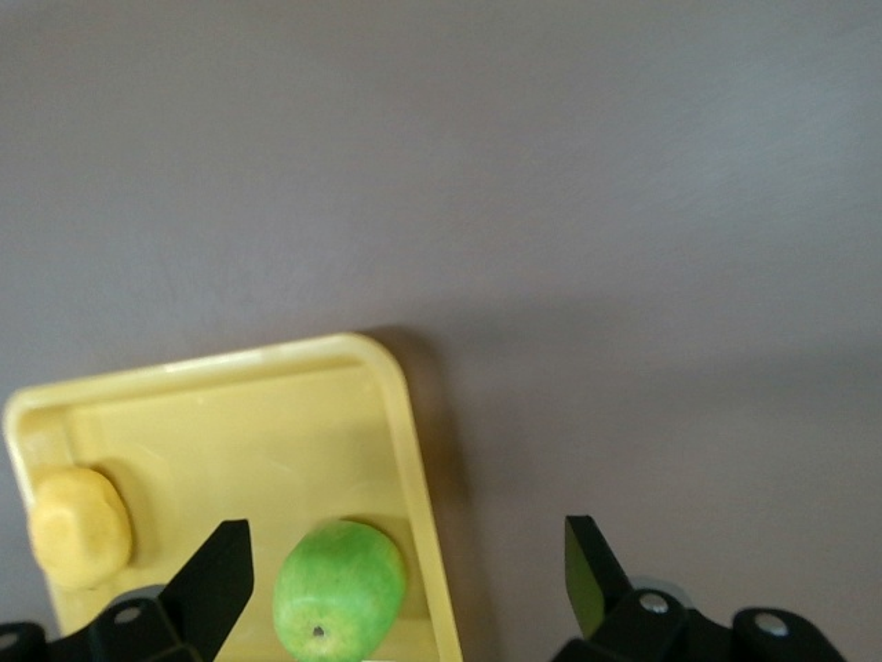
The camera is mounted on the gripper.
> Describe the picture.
A yellow tray holding a green, mango-like fruit and a lumpy yellow item sits on a grey surface, with two black gripper fingers at the bottom edge.
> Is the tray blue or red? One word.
Yellow
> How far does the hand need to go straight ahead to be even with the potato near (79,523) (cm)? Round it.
20 cm.
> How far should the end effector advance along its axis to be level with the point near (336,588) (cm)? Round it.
13 cm.
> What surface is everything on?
Everything is on a plain, smooth grey surface.
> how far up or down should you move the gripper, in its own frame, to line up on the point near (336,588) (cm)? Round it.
Down 10 cm.
